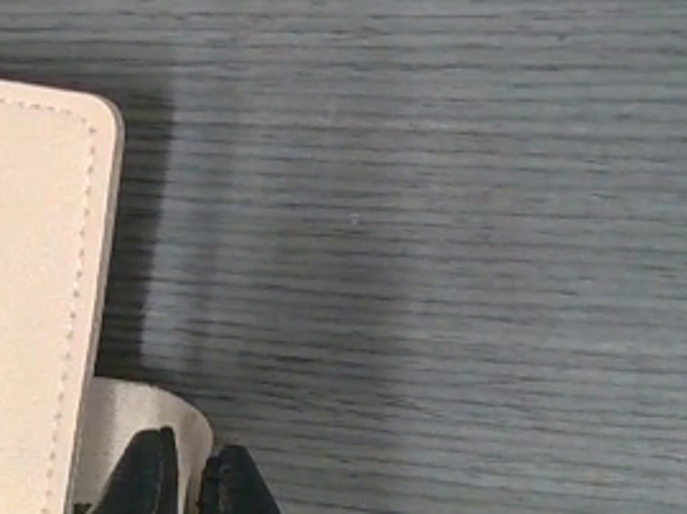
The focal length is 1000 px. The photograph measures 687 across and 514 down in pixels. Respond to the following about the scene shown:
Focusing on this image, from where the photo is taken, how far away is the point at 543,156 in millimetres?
150

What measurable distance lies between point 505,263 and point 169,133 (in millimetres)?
55

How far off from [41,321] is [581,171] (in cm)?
8.1

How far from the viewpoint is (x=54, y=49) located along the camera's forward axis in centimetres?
15.5

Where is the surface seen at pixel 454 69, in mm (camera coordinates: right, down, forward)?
(15, -27, 150)

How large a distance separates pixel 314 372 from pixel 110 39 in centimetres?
6.1

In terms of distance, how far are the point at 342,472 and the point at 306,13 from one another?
0.232ft

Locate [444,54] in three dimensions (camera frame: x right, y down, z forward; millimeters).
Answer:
(14, -29, 150)

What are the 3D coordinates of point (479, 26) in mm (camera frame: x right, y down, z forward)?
(19, -33, 149)

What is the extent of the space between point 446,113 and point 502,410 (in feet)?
0.150

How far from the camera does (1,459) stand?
0.463ft

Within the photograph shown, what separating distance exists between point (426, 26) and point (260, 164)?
3.1 centimetres

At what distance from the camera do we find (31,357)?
0.462ft

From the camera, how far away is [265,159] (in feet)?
0.505

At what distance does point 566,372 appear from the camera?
0.154 metres

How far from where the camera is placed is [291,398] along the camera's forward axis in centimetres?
15.8

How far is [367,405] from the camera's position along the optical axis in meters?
0.157

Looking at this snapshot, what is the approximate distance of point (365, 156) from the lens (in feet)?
0.501
